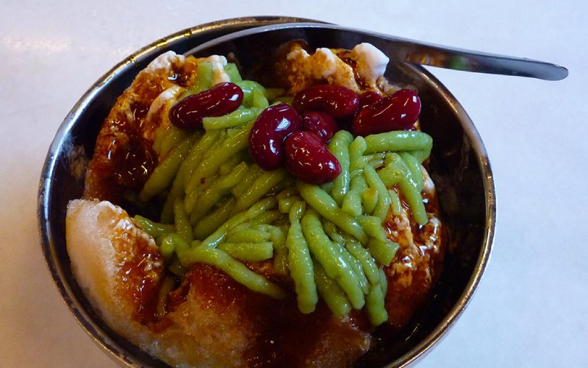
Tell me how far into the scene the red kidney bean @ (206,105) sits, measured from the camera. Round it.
Around 8 inches

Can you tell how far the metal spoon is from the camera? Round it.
Around 9 inches

